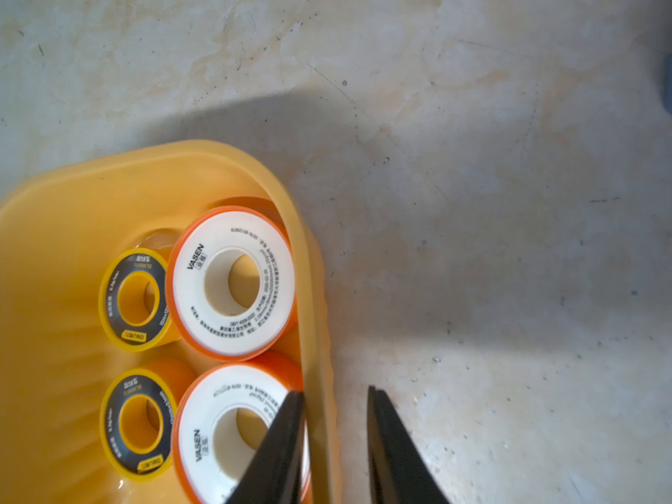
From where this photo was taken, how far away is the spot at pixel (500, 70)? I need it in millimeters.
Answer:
I'd estimate 149 millimeters.
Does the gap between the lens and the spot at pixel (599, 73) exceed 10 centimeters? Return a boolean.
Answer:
True
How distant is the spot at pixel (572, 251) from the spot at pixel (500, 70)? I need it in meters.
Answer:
Best guess: 0.093 meters.
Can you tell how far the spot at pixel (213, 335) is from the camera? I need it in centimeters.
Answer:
13.5 centimeters from the camera.
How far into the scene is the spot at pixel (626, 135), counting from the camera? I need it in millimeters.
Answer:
Roughly 138 millimeters from the viewpoint.
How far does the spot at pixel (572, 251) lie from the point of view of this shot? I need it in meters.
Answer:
Around 0.139 meters.
